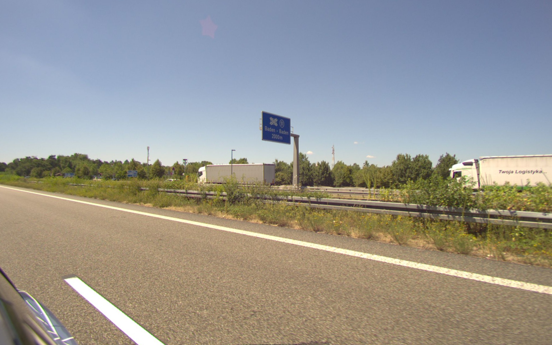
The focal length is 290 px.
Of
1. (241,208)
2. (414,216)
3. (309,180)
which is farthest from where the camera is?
(309,180)

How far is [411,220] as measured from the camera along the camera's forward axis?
22.5ft

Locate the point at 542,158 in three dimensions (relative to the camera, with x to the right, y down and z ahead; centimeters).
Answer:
(2404, -114, 2547)

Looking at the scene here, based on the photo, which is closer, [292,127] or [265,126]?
[265,126]

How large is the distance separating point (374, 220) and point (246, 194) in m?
4.88

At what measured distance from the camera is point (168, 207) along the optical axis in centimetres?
1287

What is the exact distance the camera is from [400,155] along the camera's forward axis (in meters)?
48.4

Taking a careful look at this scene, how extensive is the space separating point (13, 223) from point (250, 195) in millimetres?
7602

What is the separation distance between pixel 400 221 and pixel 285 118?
26.9 m

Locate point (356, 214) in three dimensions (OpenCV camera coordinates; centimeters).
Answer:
(228, 112, 769)

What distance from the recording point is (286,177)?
188 feet

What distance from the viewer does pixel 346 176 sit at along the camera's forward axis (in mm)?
48617

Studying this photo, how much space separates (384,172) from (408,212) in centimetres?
3830

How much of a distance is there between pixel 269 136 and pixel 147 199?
17269mm

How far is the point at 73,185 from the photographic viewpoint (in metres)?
26.3

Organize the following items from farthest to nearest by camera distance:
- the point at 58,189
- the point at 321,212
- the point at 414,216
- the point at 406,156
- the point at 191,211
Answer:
the point at 406,156
the point at 58,189
the point at 191,211
the point at 321,212
the point at 414,216

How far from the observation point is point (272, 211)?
9.45 metres

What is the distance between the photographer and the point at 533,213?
5.52m

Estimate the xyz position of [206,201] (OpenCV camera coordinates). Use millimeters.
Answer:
(-2861, 1273, 12516)

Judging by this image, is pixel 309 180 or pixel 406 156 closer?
pixel 406 156

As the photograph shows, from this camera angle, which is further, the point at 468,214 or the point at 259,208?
the point at 259,208

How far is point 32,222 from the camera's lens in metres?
9.19

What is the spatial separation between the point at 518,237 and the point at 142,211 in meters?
11.9
